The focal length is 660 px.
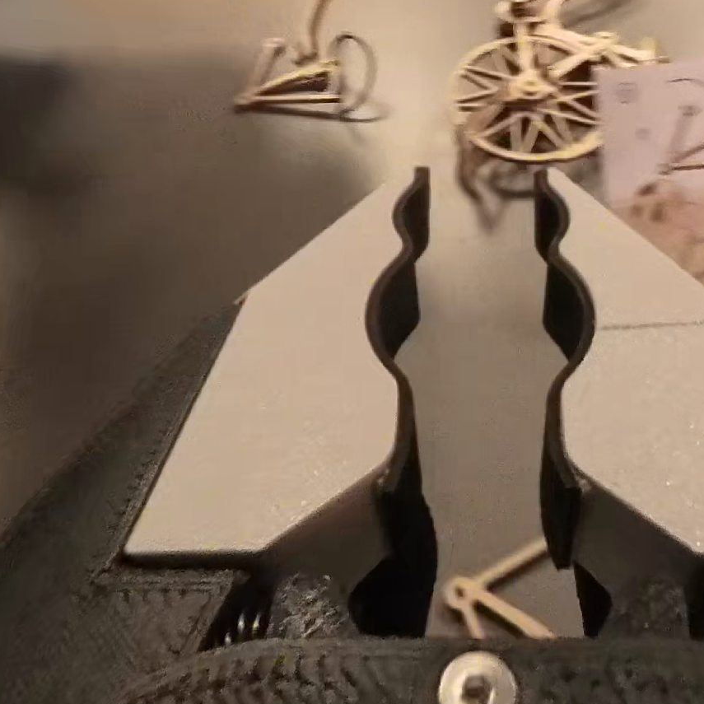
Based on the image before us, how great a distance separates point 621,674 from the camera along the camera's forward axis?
0.053 metres

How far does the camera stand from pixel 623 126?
0.184m

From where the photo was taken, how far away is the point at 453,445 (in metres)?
0.211

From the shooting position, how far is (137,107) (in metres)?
0.317

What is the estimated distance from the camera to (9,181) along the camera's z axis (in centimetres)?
31.5

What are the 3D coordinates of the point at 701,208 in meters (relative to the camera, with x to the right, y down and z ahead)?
(0.108, -0.044, 0.185)

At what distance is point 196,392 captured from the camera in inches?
3.51

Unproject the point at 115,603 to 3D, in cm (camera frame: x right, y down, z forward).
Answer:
(-2.0, 2.1, 7.0)

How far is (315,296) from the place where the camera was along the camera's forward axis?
0.100 meters

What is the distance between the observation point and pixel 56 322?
273mm

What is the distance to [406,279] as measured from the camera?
10.3 centimetres
